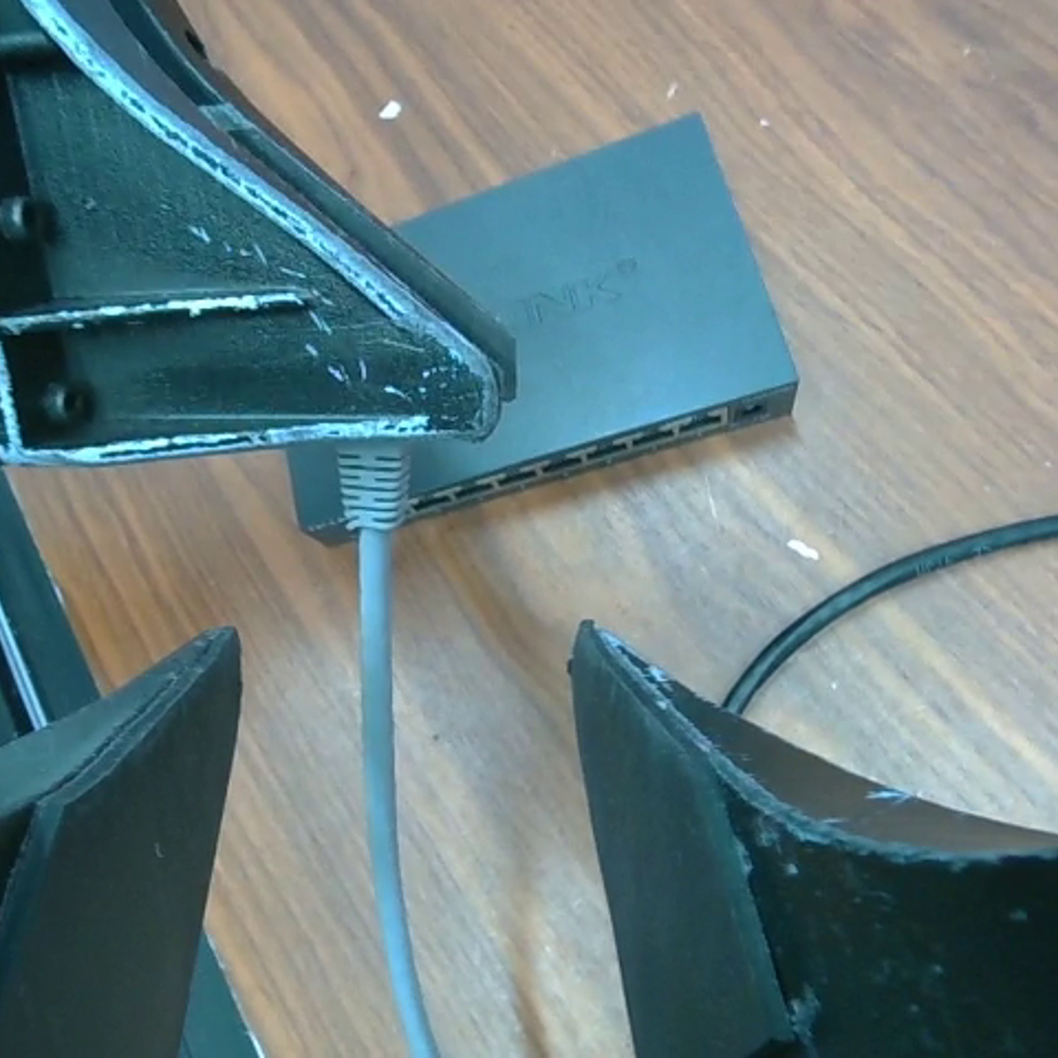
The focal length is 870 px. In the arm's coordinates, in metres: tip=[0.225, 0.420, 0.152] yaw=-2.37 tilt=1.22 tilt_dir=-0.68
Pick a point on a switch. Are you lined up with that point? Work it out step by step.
Switch: at (613, 289)
Spot straight below the gripper: (539, 729)
Error right in the image ≈ 0.036 m
Error up in the image ≈ 0.130 m
Image right, in the arm's axes = (cos(yaw), sin(yaw)) = (cos(-2.37), sin(-2.37)) = (-0.717, -0.697)
Image up, in the arm's axes = (-sin(yaw), cos(yaw)) = (0.697, -0.717)
Move = error right × image right + error up × image up = 0.036 × (-0.717, -0.697) + 0.130 × (0.697, -0.717) = (0.065, -0.118) m
Target = tip + move = (0.225, 0.420) + (0.065, -0.118) = (0.290, 0.302) m
Length of the move = √(0.065² + (-0.118)²) = 0.135 m
Lined up (within 0.02 m)? 0.135 ≥ 0.02, so no
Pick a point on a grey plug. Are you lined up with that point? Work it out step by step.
Grey plug: at (375, 483)
Spot straight below the gripper: (539, 729)
Error right in the image ≈ -0.003 m
Error up in the image ≈ 0.029 m
Image right, in the arm's axes = (cos(yaw), sin(yaw)) = (cos(-2.37), sin(-2.37)) = (-0.717, -0.697)
Image up, in the arm's axes = (-sin(yaw), cos(yaw)) = (0.697, -0.717)
Move = error right × image right + error up × image up = -0.003 × (-0.717, -0.697) + 0.029 × (0.697, -0.717) = (0.022, -0.019) m
Target = tip + move = (0.225, 0.420) + (0.022, -0.019) = (0.247, 0.401) m
Length of the move = √(0.022² + (-0.019)²) = 0.029 m
Lined up (within 0.02 m)? 0.029 ≥ 0.02, so no
